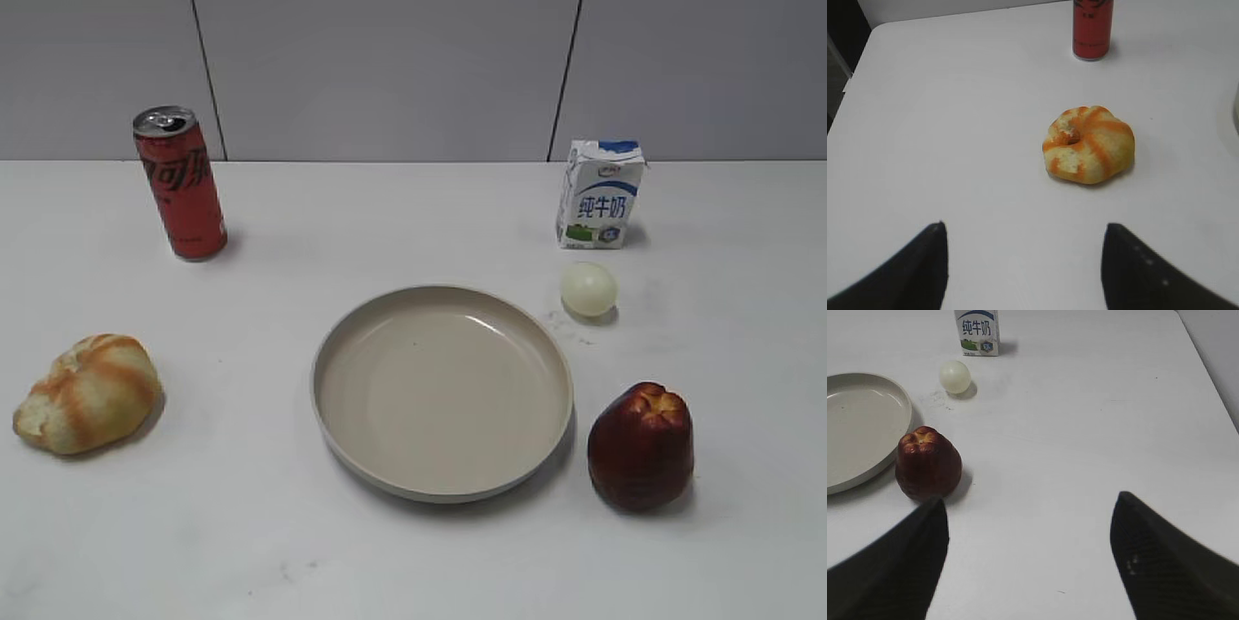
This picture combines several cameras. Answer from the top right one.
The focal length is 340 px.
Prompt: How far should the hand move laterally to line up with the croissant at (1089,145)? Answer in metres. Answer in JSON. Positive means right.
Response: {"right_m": 0.07}

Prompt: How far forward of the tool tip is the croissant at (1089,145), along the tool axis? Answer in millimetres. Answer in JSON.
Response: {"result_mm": 219}

